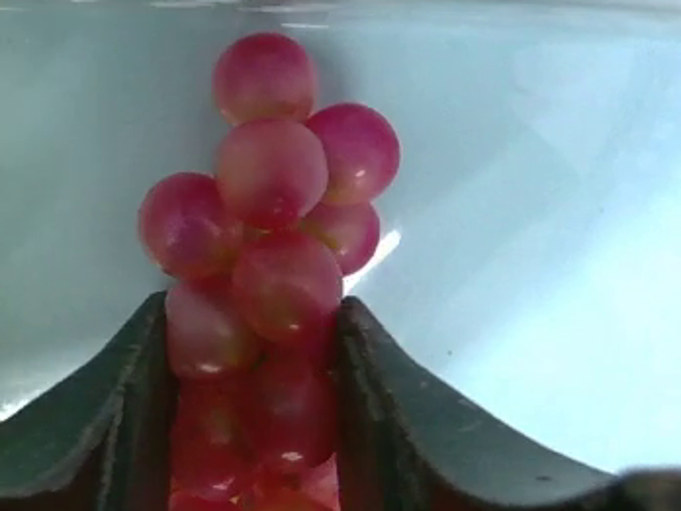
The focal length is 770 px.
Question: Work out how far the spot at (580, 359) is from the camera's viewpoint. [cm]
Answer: 18.9 centimeters

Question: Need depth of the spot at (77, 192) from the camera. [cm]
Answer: 13.8 centimeters

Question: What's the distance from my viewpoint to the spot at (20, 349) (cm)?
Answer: 14.4 centimeters

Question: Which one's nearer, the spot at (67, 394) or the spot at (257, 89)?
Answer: the spot at (67, 394)

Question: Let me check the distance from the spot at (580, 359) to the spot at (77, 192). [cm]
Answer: 12.2 centimeters

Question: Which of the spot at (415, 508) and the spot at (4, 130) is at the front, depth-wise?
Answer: the spot at (415, 508)

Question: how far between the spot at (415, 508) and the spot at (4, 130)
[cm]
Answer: 10.0 centimeters

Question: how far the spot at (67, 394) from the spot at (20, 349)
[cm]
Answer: 5.7 centimeters

